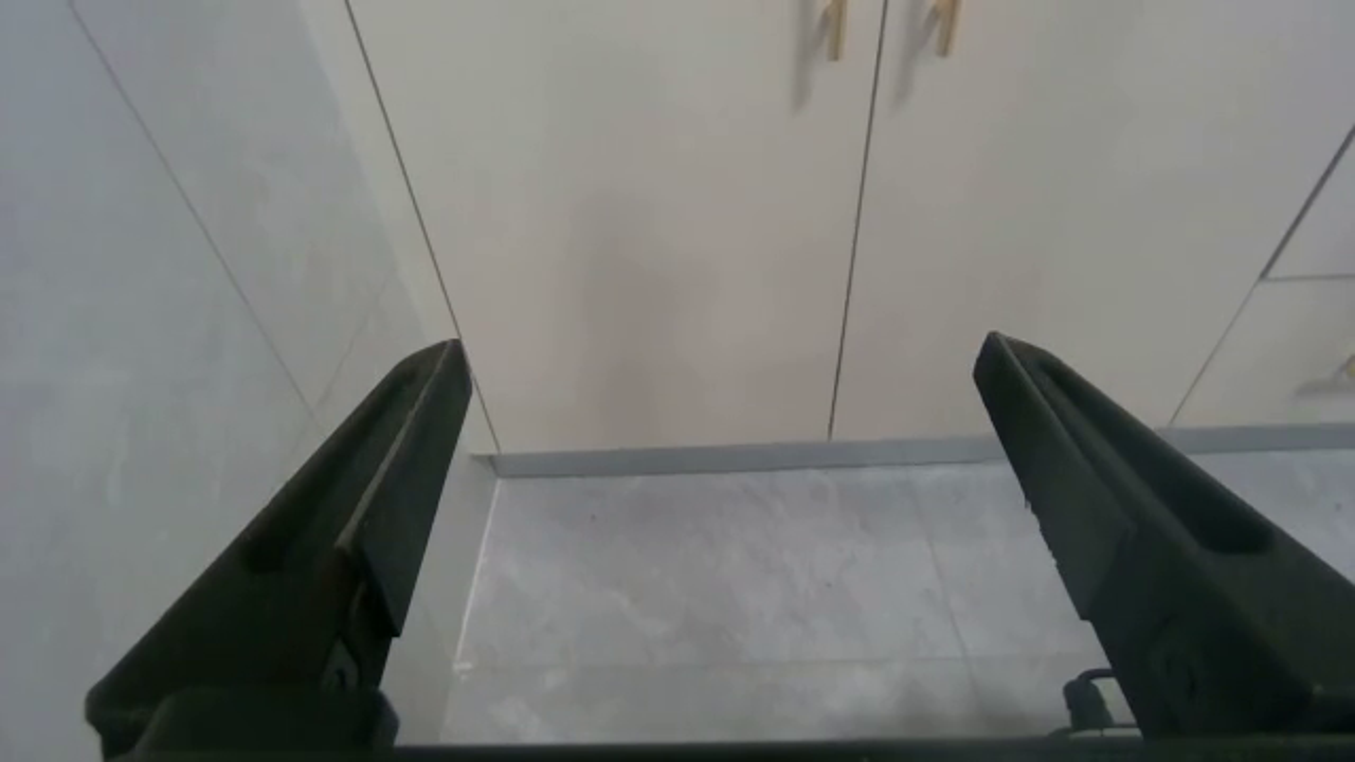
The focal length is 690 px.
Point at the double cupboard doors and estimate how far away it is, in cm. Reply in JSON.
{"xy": [634, 212], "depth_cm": 61.0}
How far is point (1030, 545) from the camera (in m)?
0.830
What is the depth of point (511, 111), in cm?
54.5
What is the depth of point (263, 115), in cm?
45.0
